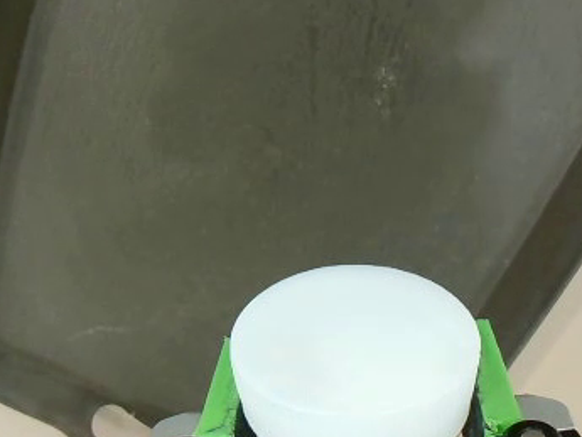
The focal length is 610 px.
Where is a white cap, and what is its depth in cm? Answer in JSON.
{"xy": [353, 356], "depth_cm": 11.8}
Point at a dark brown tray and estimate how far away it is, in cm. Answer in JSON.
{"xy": [280, 43], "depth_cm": 24.5}
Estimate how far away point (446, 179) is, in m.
0.273
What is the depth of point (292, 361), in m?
0.117
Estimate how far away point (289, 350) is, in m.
0.120
